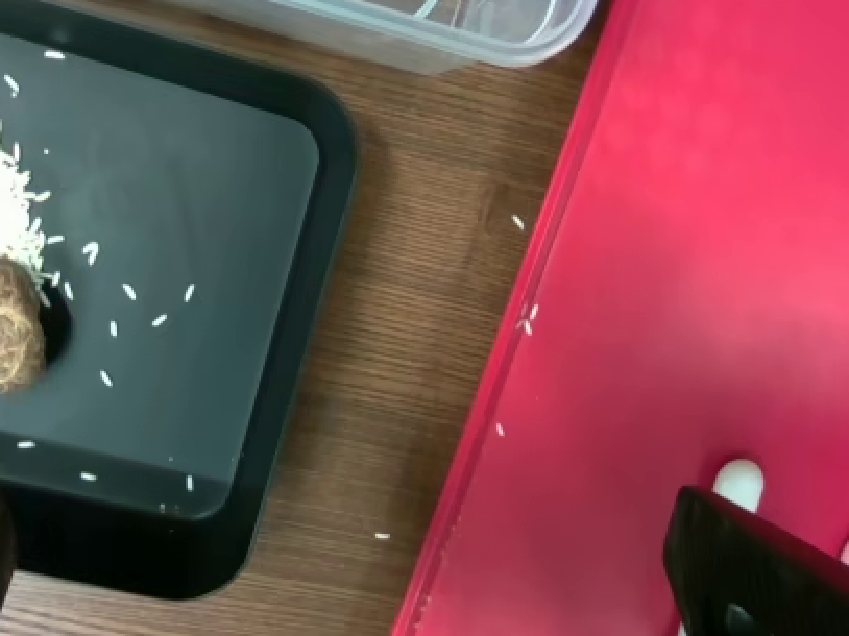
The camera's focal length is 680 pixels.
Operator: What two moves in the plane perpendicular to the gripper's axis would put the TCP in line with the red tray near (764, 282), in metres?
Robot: right by 0.179 m, down by 0.054 m
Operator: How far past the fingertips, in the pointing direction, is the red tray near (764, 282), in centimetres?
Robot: ~18.7 cm
